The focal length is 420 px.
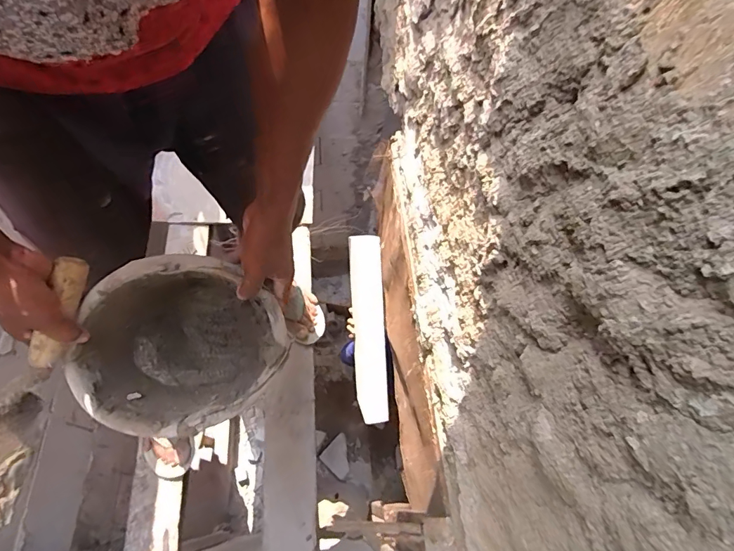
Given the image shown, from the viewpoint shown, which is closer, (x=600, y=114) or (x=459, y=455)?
(x=600, y=114)

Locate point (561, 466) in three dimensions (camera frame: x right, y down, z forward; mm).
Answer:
(180, 177, 400)

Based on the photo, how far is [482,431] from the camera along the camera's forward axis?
0.61 metres

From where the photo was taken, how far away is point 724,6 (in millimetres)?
245

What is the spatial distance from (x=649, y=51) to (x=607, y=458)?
30.4cm

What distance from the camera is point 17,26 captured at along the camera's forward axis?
0.27 metres

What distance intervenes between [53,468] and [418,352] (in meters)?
0.85

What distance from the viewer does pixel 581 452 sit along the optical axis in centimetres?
38.1

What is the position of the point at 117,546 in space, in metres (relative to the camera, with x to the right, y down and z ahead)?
(-0.707, 0.766, 1.180)

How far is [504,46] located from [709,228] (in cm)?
35.4

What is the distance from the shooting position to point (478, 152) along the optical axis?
611 mm

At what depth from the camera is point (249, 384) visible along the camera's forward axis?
21.43 inches

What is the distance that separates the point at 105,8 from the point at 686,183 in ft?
1.33

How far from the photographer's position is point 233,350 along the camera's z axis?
0.68 meters

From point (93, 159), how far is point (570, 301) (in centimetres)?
56.0

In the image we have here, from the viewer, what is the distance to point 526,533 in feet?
1.59

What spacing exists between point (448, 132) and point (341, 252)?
186.1 cm

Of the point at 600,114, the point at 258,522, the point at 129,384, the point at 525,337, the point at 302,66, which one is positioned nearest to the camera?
the point at 600,114

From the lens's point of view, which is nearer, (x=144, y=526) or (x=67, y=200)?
(x=67, y=200)

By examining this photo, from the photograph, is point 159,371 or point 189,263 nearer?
point 189,263

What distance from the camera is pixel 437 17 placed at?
0.77 meters

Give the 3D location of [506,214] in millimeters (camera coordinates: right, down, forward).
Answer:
(165, -72, 510)

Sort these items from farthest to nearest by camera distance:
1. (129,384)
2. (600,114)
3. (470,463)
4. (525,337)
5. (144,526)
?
(144,526)
(470,463)
(129,384)
(525,337)
(600,114)
